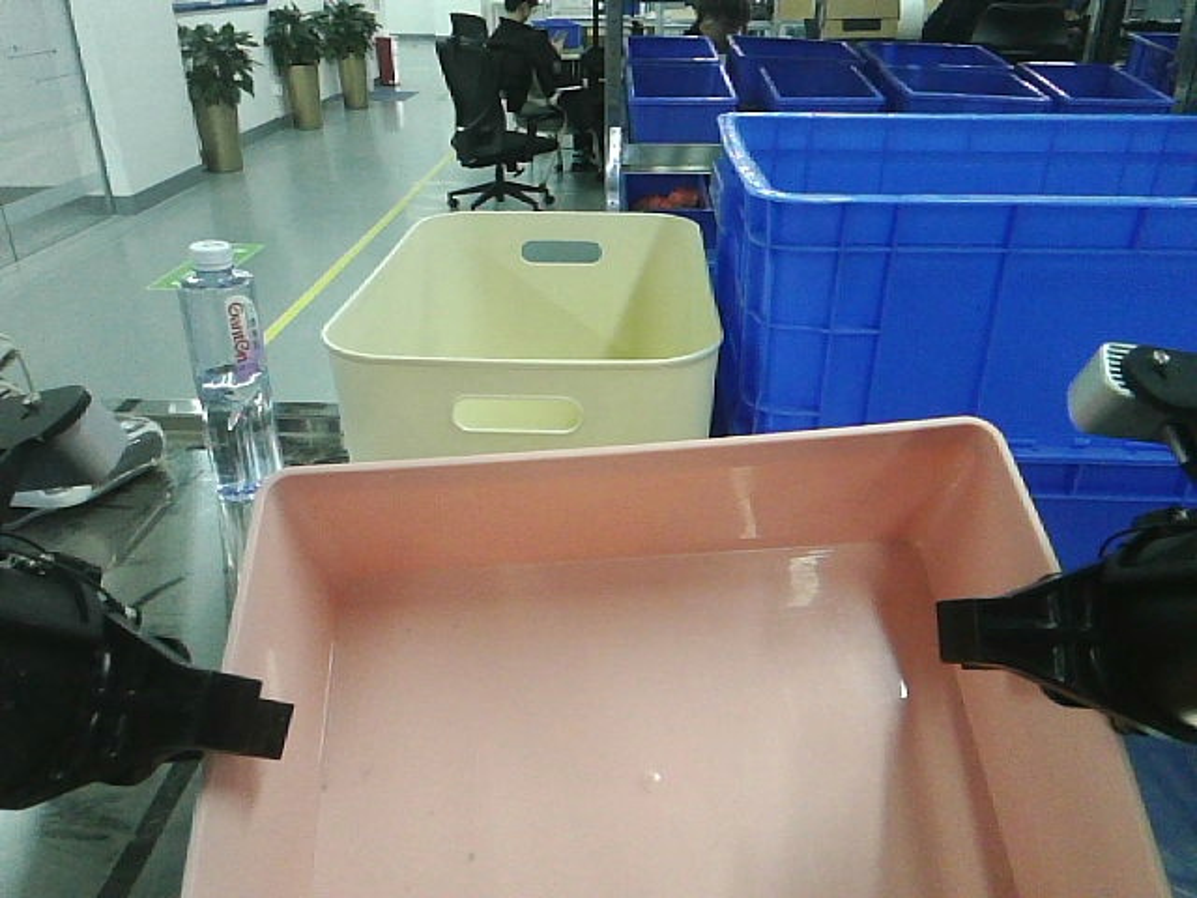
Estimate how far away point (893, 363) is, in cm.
55.9
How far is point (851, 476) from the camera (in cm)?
42.4
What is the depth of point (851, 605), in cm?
46.1
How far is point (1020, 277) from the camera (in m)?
0.534
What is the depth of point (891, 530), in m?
0.470
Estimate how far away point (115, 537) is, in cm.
80.5
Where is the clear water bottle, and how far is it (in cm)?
(230, 348), 78.5 cm
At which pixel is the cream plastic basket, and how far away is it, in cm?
(444, 333), 88.1 cm
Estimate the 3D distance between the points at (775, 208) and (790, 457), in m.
0.181
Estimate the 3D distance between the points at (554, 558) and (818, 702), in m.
0.147
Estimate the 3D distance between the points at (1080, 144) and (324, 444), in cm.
75.6
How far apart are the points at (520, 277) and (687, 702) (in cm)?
54.5
